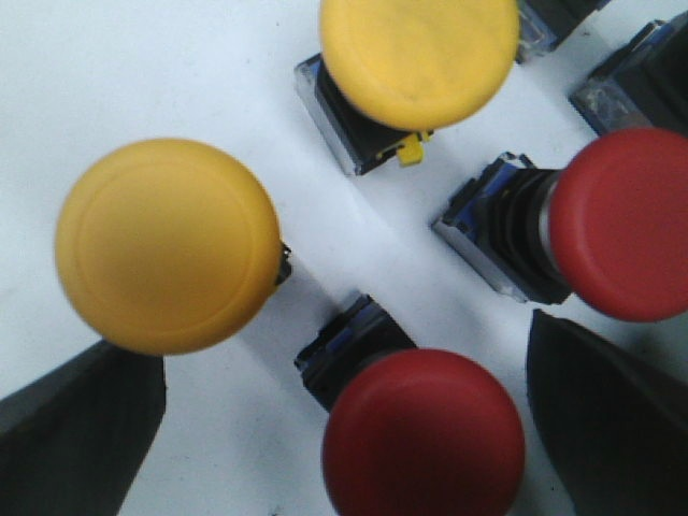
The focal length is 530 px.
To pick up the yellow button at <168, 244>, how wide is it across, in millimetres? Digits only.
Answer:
37
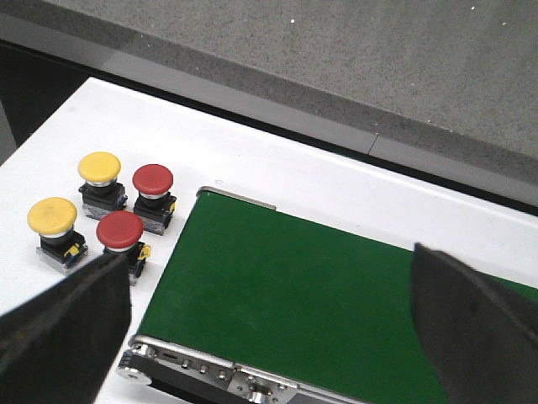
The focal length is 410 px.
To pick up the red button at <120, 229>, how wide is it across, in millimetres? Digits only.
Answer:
37
